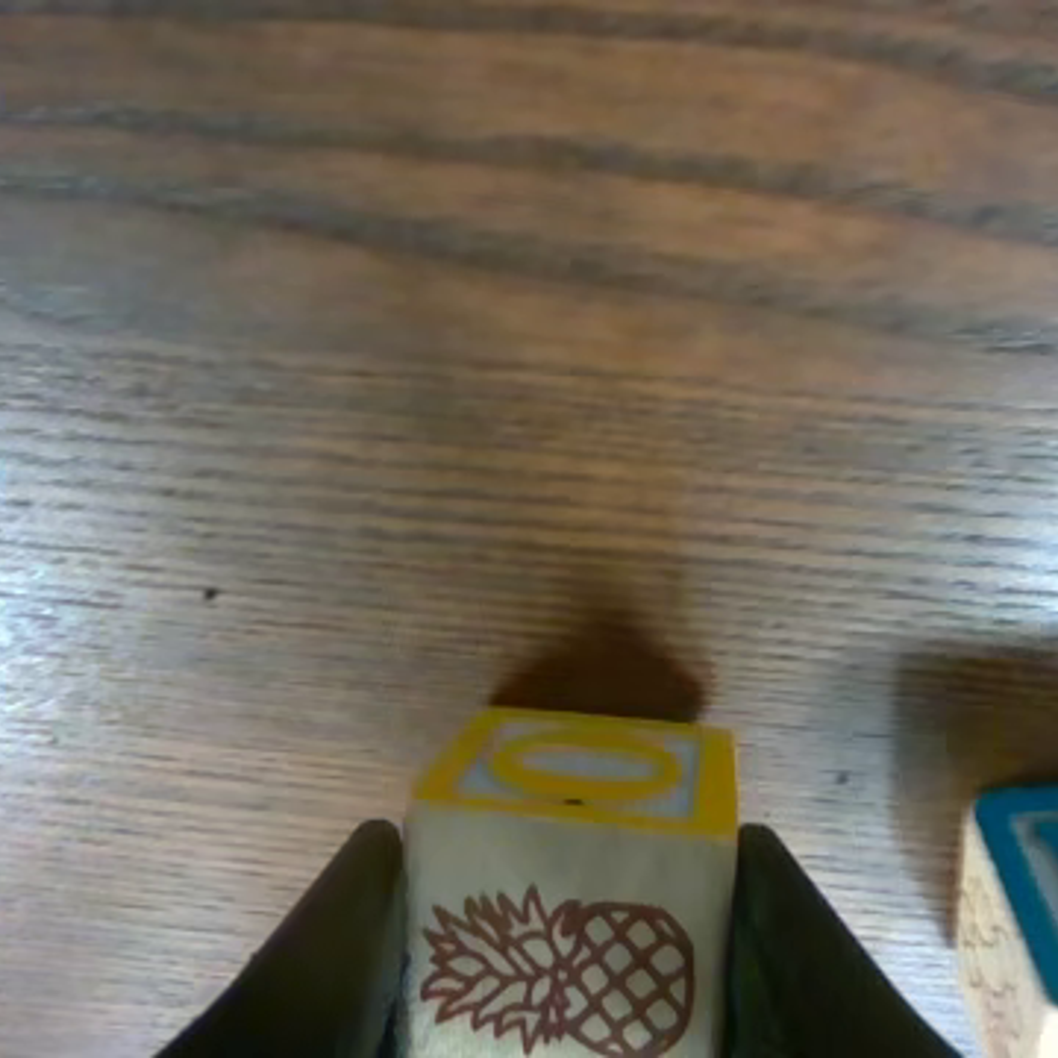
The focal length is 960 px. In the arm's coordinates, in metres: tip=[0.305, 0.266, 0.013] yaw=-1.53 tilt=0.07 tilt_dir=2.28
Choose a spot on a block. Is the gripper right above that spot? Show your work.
Block: at (574, 818)
Where the gripper would land: (559, 875)
Gap right in the image ≈ 0.002 m
Gap up in the image ≈ 0.014 m
Image right, in the arm's axes = (cos(yaw), sin(yaw)) = (cos(-1.53), sin(-1.53)) = (0.041, -0.999)
Image up, in the arm's axes = (-sin(yaw), cos(yaw)) = (0.999, 0.041)
Move = gap right × image right + gap up × image up = 0.002 × (0.041, -0.999) + 0.014 × (0.999, 0.041) = (0.014, -0.001) m
Target = tip + move = (0.305, 0.266) + (0.014, -0.001) = (0.319, 0.265) m
Distance to move = √(0.014² + (-0.001)²) = 0.014 m
Lined up (within 0.02 m)? 0.014 < 0.02, so yes
